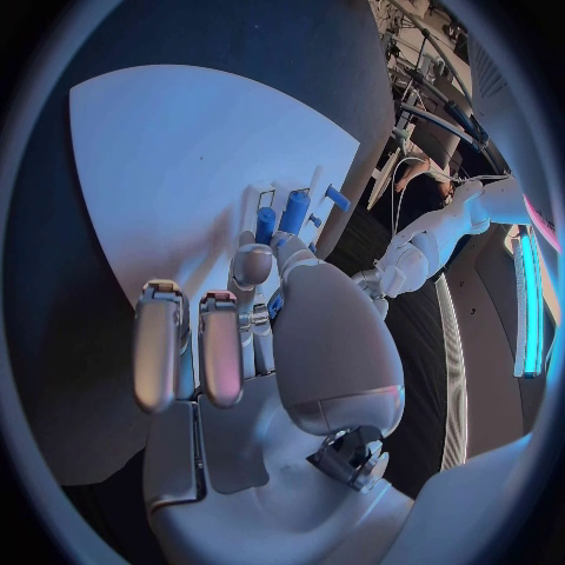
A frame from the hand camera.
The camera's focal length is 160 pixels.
**Question:** Which is the more faraway one, pixel <367, 259> or pixel <331, 219>?
**Answer:** pixel <367, 259>

**Question:** From the camera's point of view, which is nearer: pixel <263, 124> or pixel <143, 194>?
**Answer:** pixel <143, 194>

**Question:** Does pixel <292, 147> fall at a range of less than 25 cm from the camera? Return a boolean.
**Answer:** true

**Question:** Is pixel <414, 344> nearer than 300 cm to the camera or not? Return a boolean.
**Answer:** true

**Question:** Depth to pixel <418, 308>, please.
**Answer:** approx. 149.2 cm

**Question:** If I drew a straight line from pixel <367, 259> to pixel <331, 219>, how long would it be?
**Answer:** approx. 137.5 cm

